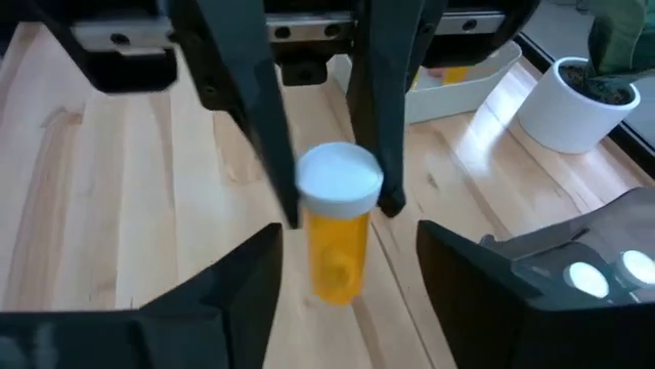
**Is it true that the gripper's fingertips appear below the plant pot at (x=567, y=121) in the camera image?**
Yes.

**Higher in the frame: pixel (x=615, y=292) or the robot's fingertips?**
The robot's fingertips.

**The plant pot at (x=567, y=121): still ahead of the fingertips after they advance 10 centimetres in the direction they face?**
Yes.

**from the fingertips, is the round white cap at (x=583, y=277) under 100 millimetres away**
No.

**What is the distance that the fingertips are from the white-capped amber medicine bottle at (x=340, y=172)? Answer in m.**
0.026 metres.

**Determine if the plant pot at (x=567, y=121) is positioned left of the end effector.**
No.

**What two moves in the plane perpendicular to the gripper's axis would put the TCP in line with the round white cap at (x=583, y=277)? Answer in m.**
0.172 metres to the right and 0.088 metres down.

